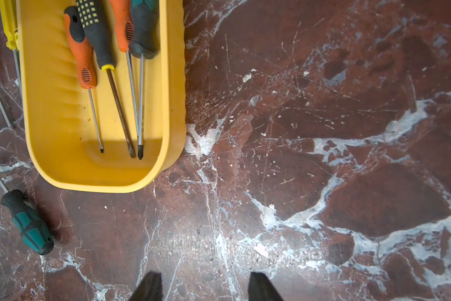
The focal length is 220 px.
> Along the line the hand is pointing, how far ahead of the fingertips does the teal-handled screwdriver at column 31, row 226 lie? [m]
0.16 meters
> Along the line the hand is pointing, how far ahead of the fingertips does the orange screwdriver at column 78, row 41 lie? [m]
0.21 meters
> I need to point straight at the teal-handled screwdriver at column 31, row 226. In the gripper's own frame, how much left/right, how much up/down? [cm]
left by 23 centimeters, down by 13 centimeters
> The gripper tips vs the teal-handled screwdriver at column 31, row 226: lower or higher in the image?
lower
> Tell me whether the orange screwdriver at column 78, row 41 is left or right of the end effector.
left
